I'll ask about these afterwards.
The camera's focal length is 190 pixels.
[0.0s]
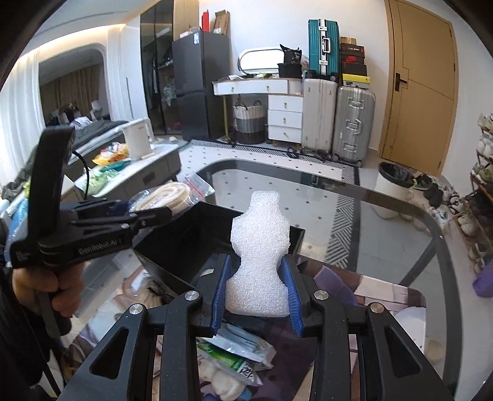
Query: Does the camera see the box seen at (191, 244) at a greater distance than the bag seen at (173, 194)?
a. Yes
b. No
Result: a. Yes
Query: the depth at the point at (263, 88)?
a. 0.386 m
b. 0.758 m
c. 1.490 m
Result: c. 1.490 m
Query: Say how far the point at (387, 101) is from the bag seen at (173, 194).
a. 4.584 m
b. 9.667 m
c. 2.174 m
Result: c. 2.174 m
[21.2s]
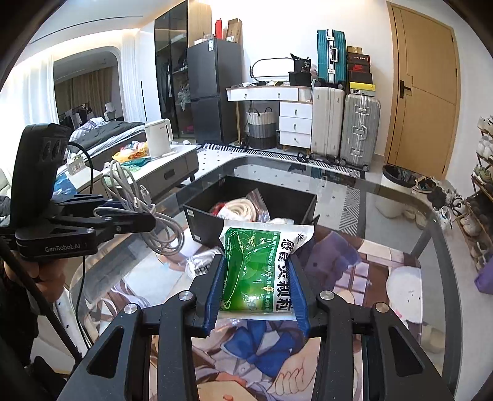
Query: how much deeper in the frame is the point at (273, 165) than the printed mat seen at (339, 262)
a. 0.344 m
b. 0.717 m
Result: a. 0.344 m
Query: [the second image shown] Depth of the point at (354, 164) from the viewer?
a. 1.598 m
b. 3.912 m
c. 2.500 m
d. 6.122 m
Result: a. 1.598 m
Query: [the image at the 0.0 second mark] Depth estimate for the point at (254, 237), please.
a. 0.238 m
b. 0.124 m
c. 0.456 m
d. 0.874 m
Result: b. 0.124 m
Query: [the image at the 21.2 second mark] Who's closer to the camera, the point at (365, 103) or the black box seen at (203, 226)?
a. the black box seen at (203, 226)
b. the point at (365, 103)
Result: a. the black box seen at (203, 226)
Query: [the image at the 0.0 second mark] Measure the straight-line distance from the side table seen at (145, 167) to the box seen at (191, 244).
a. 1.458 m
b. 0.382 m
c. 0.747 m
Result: c. 0.747 m
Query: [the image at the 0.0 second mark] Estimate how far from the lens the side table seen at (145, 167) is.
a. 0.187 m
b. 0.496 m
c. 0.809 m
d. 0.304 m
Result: c. 0.809 m
